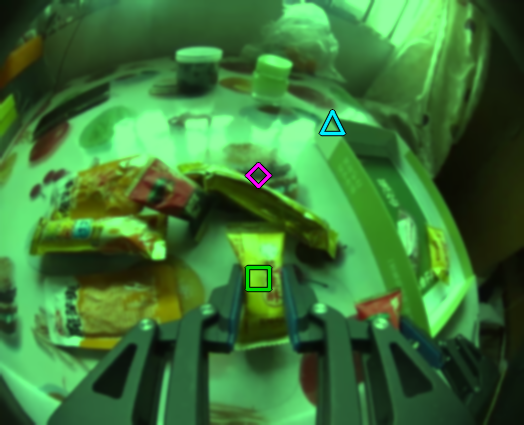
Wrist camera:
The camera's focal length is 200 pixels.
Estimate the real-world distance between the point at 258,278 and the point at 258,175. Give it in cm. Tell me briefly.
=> roughly 9.9 centimeters
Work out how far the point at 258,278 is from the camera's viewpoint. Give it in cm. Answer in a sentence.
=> Its depth is about 11.2 centimeters.
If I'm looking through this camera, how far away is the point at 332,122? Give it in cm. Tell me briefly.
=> 20.0 centimeters from the camera.
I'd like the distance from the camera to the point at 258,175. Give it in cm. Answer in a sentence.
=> It's roughly 17.8 centimeters from the lens.
